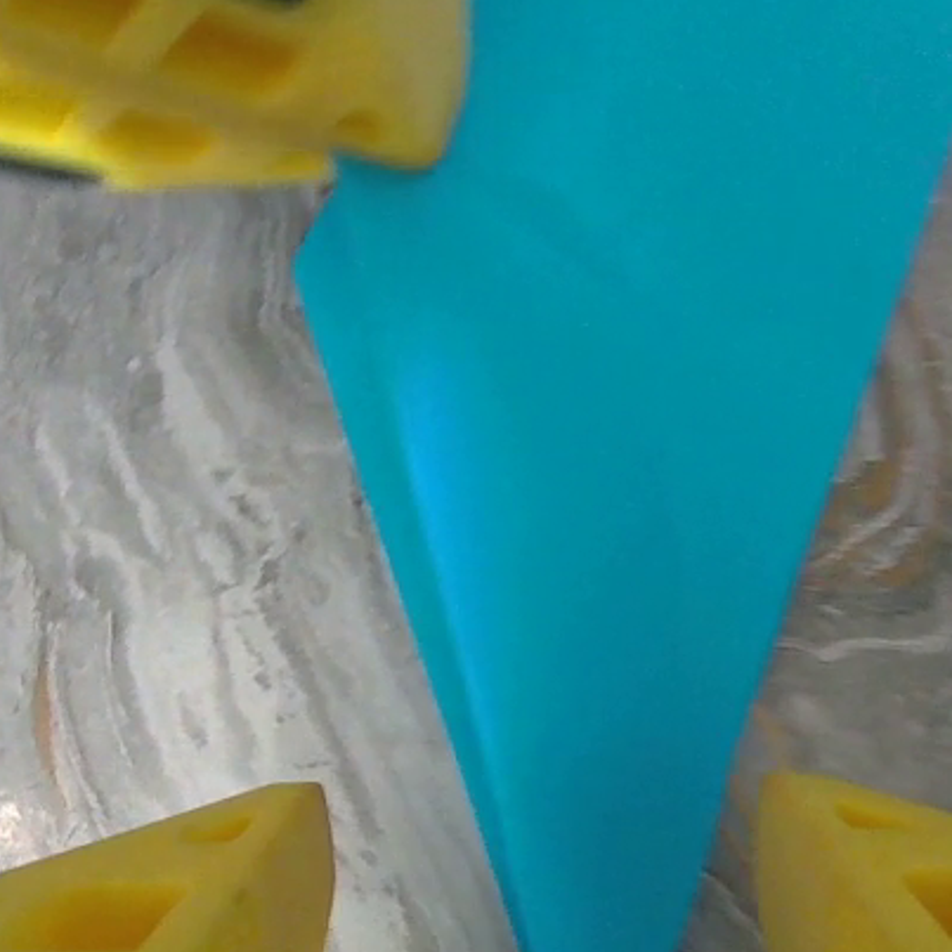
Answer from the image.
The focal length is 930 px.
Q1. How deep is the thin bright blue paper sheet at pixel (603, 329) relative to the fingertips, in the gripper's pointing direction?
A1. about 0.051m

